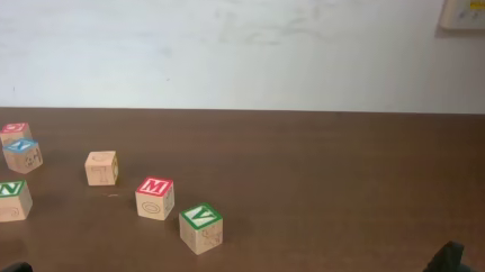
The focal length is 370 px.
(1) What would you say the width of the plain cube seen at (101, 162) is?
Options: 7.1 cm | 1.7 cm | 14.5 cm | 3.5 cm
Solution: 3.5 cm
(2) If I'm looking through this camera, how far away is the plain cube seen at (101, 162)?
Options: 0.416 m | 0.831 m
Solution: 0.416 m
